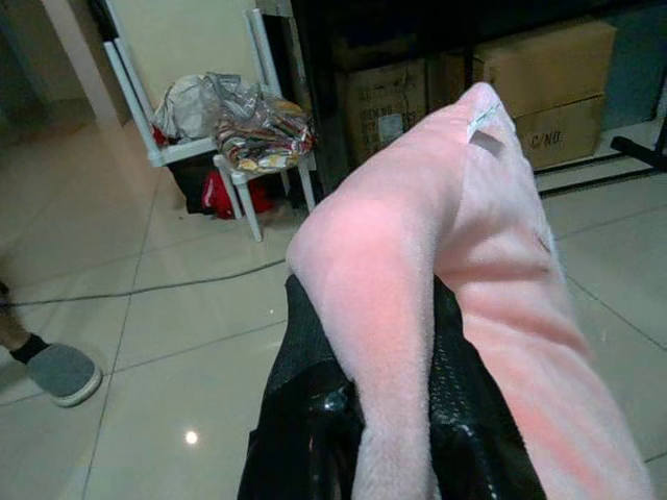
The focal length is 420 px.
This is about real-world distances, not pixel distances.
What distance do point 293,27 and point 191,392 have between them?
0.903 metres

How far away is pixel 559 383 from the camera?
0.368 feet

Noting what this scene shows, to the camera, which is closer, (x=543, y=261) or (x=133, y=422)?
(x=543, y=261)

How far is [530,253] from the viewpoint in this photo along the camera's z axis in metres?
0.140

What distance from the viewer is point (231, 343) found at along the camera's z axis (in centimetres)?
100.9

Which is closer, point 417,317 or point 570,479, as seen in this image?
point 417,317

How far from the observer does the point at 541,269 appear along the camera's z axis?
141mm

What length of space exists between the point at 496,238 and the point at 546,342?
34 millimetres

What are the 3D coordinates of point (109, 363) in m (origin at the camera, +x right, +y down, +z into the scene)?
(-0.546, 0.287, 1.027)

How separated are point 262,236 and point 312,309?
4.313 feet

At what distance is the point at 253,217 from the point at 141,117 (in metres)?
0.518

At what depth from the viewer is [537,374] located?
11.2 centimetres

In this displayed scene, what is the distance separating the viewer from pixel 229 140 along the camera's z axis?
3.913ft

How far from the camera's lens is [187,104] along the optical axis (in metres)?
1.464

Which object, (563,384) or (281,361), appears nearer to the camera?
(281,361)

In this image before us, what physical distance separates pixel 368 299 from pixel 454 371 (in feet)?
0.053

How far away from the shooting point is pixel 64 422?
919 mm

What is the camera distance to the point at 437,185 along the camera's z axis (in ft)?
0.375

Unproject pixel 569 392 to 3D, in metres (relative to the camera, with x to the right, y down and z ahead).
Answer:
(0.062, 0.039, 0.112)

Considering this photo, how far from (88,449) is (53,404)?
18.0cm

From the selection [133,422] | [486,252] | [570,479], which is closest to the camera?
[570,479]

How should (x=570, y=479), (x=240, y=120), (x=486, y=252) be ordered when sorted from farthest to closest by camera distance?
1. (x=240, y=120)
2. (x=486, y=252)
3. (x=570, y=479)

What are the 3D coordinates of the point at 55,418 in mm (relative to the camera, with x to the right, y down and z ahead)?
(-614, 382, 933)
